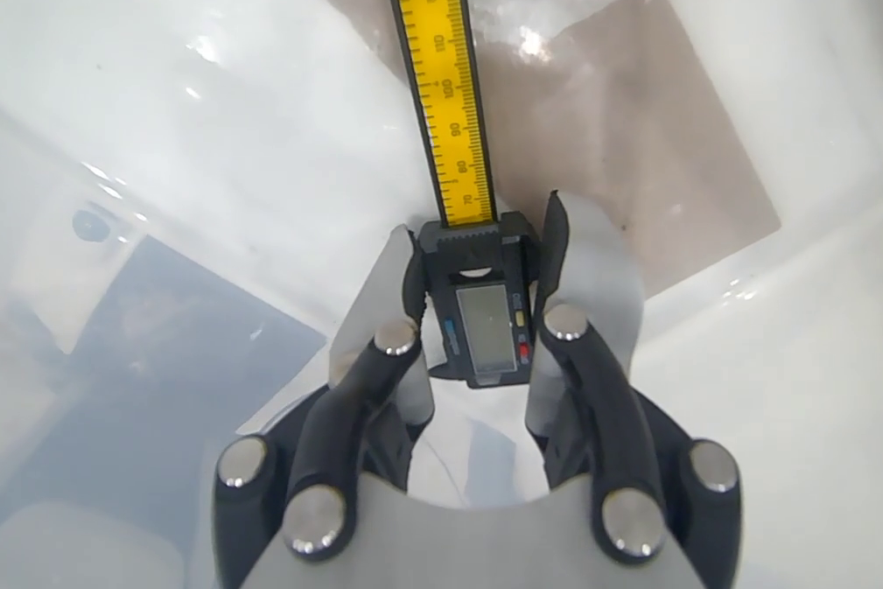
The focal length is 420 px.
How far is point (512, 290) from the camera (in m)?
0.120
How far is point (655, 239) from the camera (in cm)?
12.8
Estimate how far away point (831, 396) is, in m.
0.181
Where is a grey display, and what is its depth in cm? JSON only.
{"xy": [487, 326], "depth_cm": 12.7}
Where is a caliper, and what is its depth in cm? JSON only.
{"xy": [426, 12], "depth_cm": 8.5}
